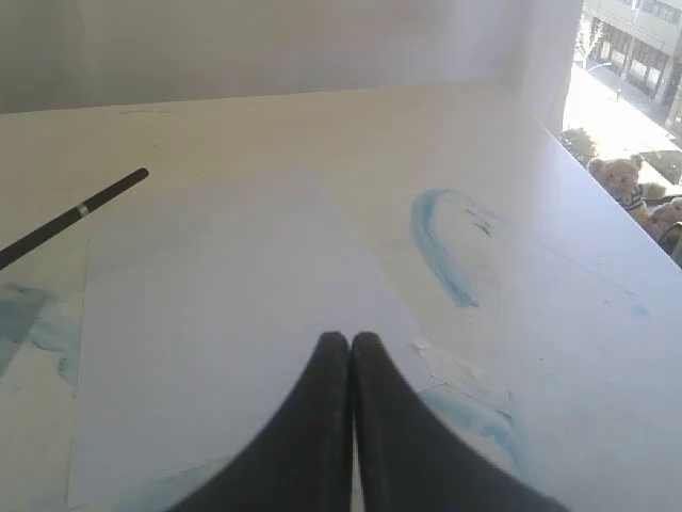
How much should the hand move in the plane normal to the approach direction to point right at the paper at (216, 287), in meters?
left: 0.087 m, then down: 0.095 m

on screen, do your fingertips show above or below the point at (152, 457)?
above

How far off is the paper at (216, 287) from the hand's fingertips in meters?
0.273 m

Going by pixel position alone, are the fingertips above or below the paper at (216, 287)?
below

